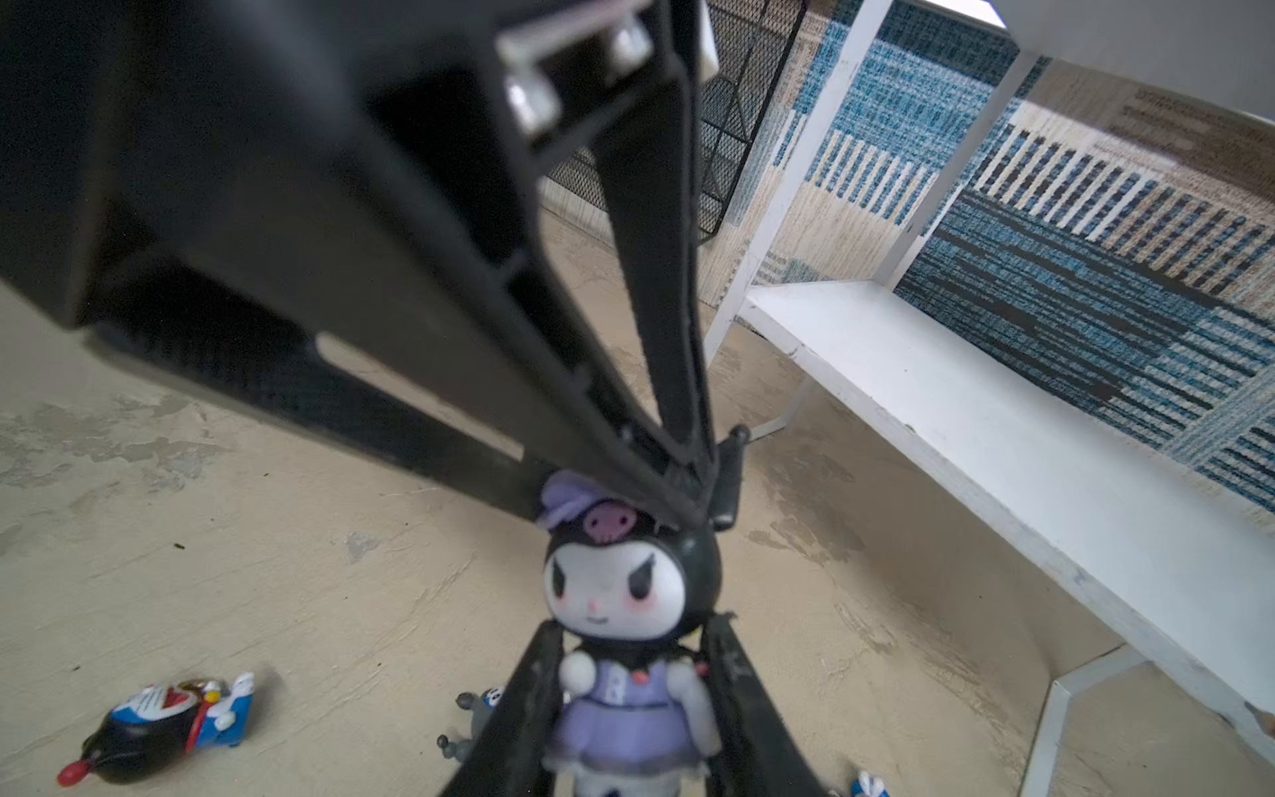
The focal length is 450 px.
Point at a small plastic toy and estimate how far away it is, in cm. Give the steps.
Location: (170, 720)
Endpoints: (142, 690), (167, 764)
Size in the image = √((167 - 142)² + (764 - 690)²) = 78 px
True size ≈ 2.7 cm
Depth = focal length × true size / size in the image = 450 × 2.7 / 78 = 15.6 cm
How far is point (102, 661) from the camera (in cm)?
18.6
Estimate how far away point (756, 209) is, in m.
0.62
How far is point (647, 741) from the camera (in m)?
0.06
